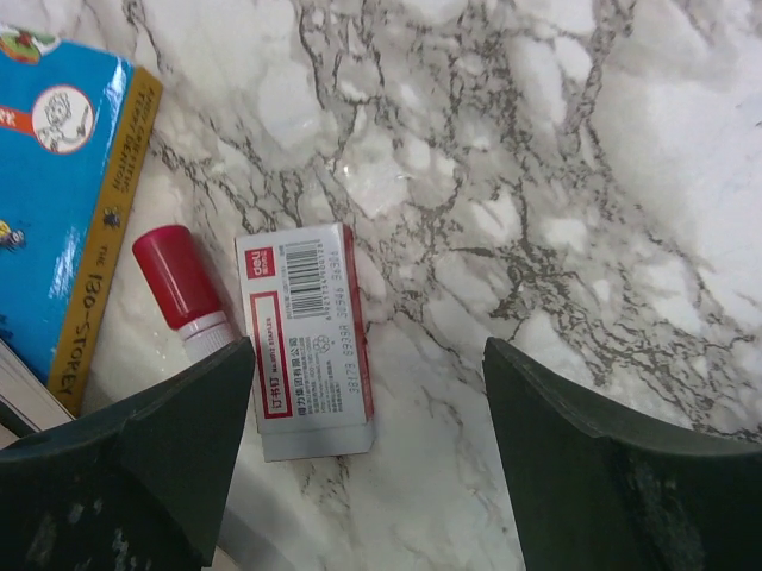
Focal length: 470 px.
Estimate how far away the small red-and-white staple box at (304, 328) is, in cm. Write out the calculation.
True size ≈ 7.7 cm
Edge pixels: (292, 229), (321, 456)
Size in the image = √((321 - 292)² + (456 - 229)²) = 229 px
Distance = focal length · true size / size in the image = 470 · 7.7 / 229 = 15.8 cm
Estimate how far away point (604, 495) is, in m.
0.067
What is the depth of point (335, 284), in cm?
15.7
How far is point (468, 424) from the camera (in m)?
0.166
